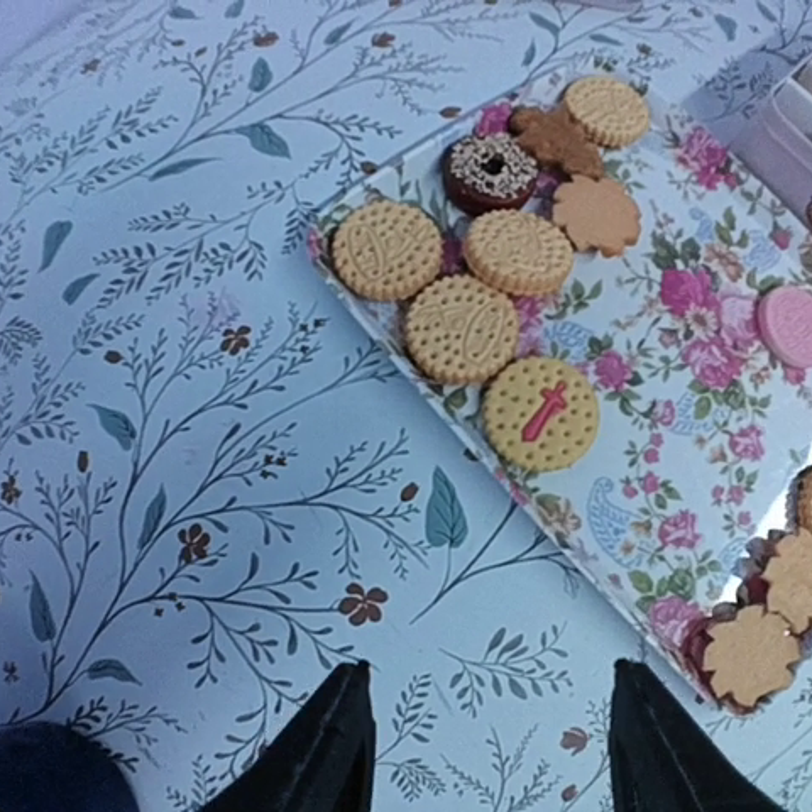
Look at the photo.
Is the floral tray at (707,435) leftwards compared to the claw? No
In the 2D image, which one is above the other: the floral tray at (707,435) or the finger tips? The floral tray at (707,435)
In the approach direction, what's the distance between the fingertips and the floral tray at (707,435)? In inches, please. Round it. 6
